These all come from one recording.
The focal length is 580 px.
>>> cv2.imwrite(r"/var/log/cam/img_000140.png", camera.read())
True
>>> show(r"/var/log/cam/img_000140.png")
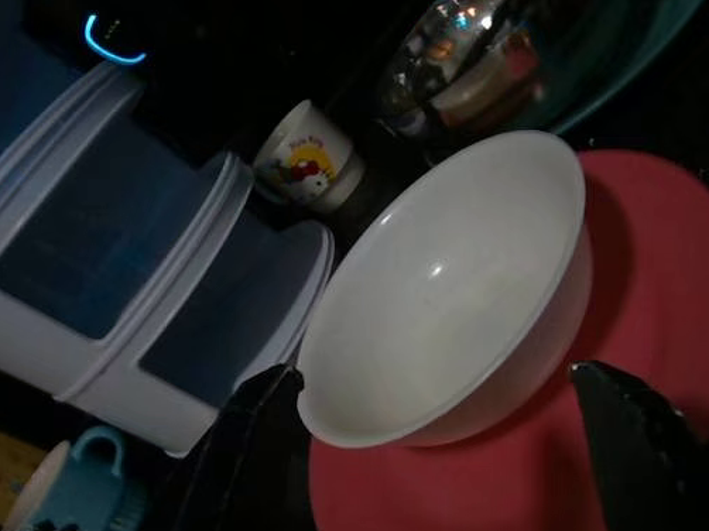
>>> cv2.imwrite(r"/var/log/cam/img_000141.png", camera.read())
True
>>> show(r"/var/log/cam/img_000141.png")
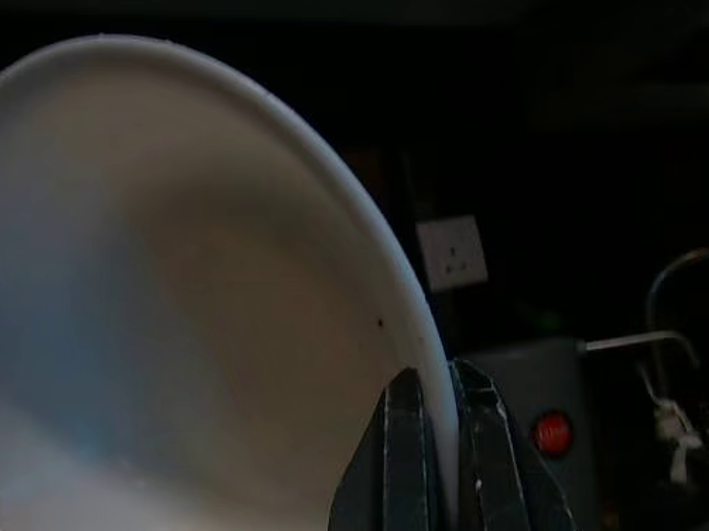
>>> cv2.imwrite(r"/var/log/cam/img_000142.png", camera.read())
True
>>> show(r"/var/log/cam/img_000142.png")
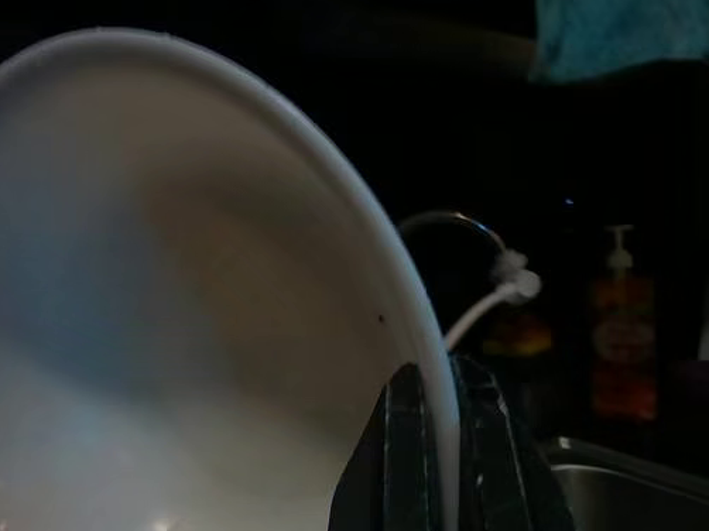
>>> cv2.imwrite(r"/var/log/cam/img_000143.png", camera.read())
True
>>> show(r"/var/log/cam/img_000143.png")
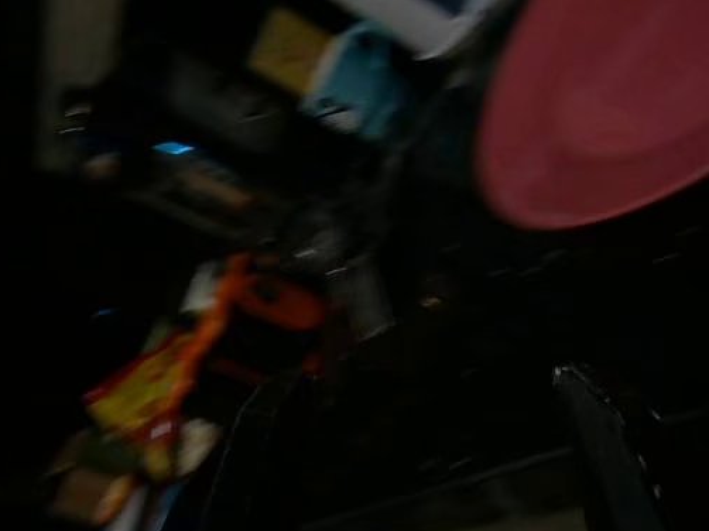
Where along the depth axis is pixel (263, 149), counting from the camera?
The picture puts pixel (263, 149) at a depth of 33.0 inches.

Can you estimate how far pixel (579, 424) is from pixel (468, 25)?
Taking depth into account, pixel (468, 25) and pixel (579, 424) are 21.2 inches apart.

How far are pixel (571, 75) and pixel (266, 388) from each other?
The distance of pixel (571, 75) from pixel (266, 388) is about 11.2 inches.

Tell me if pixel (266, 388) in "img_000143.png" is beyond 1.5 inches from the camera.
yep

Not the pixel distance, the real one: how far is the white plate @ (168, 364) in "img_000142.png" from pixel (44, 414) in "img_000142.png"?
The white plate @ (168, 364) in "img_000142.png" and pixel (44, 414) in "img_000142.png" are 1.5 inches apart.

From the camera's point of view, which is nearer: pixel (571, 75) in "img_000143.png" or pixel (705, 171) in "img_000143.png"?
Looking at pixel (571, 75) in "img_000143.png" and pixel (705, 171) in "img_000143.png", the camera sits closer to pixel (705, 171) in "img_000143.png".

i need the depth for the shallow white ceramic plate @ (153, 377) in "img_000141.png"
The camera is separated from the shallow white ceramic plate @ (153, 377) in "img_000141.png" by 6.0 inches.

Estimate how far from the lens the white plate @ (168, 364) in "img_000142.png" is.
The camera depth at the white plate @ (168, 364) in "img_000142.png" is 5.9 inches.

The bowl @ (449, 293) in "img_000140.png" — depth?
The picture puts the bowl @ (449, 293) in "img_000140.png" at a depth of 10.4 inches.

